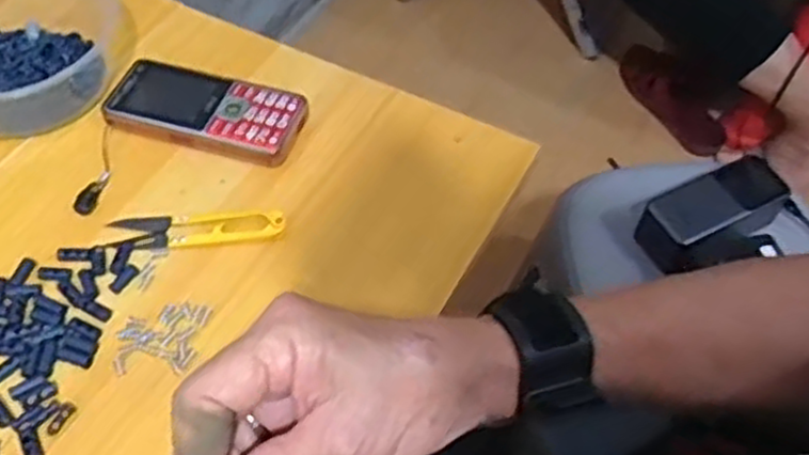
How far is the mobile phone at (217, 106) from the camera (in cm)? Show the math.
Opposite edges: (113, 89), (297, 134)
Actual size across the line of sight ≈ 12.7 cm
Size in pixels = √((297 - 113)² + (134 - 89)²) = 189 px
Focal length ≈ 800 px
Depth = focal length × actual size / size in pixels = 800 × 12.7 / 189 = 53.8 cm
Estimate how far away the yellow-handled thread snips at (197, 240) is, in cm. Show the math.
Opposite edges: (106, 226), (285, 218)
Actual size across the line of sight ≈ 10.8 cm
Size in pixels = √((285 - 106)² + (226 - 218)²) = 179 px
Depth = focal length × actual size / size in pixels = 800 × 10.8 / 179 = 48.3 cm
